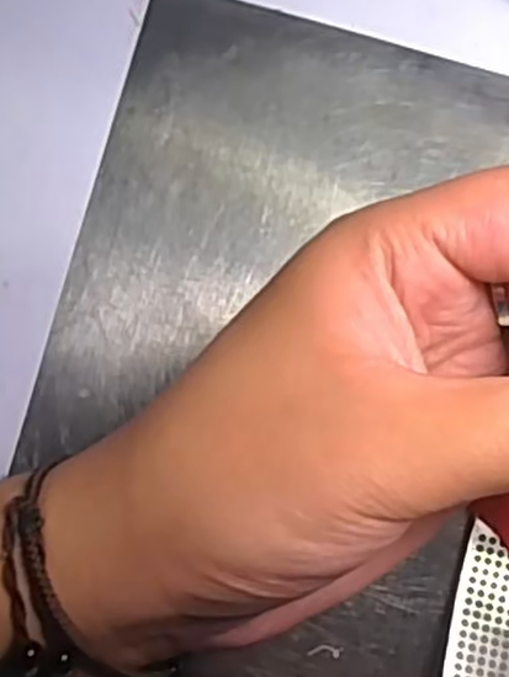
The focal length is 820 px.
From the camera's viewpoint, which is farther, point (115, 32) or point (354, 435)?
point (115, 32)

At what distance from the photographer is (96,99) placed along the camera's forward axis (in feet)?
0.976

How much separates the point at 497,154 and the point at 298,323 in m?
0.148

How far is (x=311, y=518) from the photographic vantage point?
0.155 metres

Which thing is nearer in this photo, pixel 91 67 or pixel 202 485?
pixel 202 485

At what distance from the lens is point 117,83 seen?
11.77 inches

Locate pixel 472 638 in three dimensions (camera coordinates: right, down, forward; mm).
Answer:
(68, 94, 243)

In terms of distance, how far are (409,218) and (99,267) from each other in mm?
142

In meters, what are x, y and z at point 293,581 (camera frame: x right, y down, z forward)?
(0.008, 0.050, 0.164)

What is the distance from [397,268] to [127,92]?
0.161 meters

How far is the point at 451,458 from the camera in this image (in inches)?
5.83

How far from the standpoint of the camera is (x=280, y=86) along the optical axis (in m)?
0.295

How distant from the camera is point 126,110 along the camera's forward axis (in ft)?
0.975

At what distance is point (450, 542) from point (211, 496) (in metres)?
0.131

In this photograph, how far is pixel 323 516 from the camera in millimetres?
155

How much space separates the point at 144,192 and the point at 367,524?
170mm

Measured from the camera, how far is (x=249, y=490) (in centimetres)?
15.7

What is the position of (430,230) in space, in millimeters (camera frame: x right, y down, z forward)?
(36, -21, 169)

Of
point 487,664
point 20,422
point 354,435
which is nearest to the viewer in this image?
point 354,435

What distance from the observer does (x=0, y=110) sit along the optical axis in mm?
299

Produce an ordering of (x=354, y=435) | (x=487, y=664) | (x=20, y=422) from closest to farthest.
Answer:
(x=354, y=435), (x=487, y=664), (x=20, y=422)

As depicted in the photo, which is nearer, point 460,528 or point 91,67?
point 460,528

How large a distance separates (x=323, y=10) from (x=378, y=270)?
0.162m
